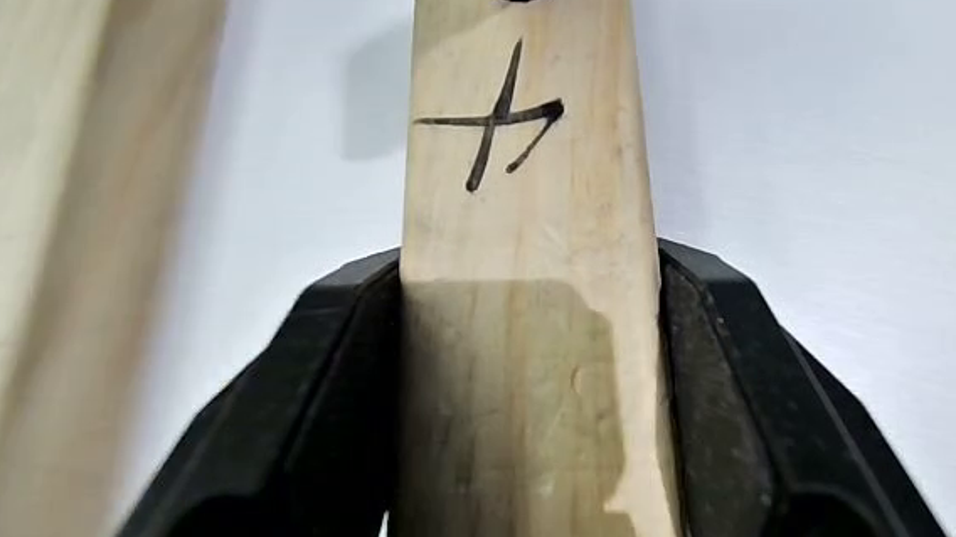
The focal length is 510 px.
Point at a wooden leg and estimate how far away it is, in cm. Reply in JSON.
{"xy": [537, 499], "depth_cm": 7.3}
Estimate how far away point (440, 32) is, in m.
0.098
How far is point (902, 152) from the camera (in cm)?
10.1
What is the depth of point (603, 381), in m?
0.077
